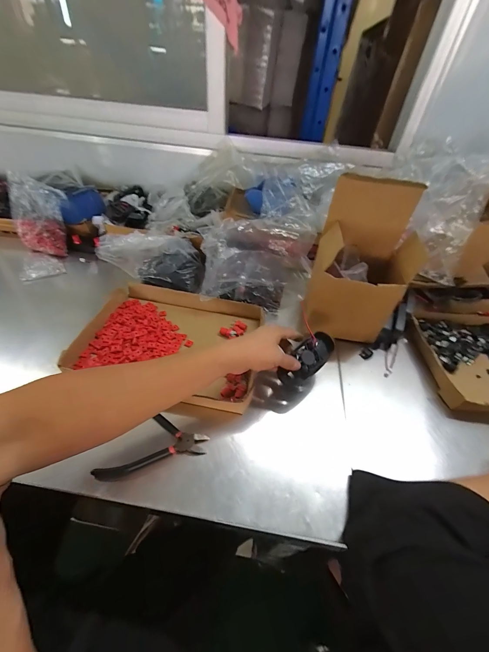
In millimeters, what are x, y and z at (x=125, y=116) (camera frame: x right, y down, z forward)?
(-326, -573, 742)

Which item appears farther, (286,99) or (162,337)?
(286,99)

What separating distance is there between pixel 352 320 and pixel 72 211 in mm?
736

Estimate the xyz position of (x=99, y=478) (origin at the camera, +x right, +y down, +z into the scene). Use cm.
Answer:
(-18.9, 19.8, 35.2)

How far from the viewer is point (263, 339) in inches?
14.82

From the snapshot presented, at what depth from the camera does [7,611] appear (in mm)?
245

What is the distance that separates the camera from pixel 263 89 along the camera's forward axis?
81.3 cm

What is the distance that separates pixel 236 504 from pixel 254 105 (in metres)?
1.060

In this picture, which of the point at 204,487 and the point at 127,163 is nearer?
the point at 204,487

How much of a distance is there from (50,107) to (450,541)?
3.807ft

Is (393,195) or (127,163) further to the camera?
(127,163)

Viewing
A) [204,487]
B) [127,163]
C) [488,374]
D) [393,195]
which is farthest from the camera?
[127,163]

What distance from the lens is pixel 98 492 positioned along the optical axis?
13.58 inches

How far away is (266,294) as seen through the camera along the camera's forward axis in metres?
0.591

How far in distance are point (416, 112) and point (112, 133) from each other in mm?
803

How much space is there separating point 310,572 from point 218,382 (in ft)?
2.183

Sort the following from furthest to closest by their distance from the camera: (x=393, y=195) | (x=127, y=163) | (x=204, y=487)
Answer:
(x=127, y=163), (x=393, y=195), (x=204, y=487)

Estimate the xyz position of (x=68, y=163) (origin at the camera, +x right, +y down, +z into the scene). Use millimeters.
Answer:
(-574, -530, 886)

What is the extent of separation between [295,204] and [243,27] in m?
0.605

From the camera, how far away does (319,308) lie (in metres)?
0.537

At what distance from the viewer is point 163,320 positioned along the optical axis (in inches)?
21.73

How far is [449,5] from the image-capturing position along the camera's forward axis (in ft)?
1.759

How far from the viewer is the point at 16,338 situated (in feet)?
2.454
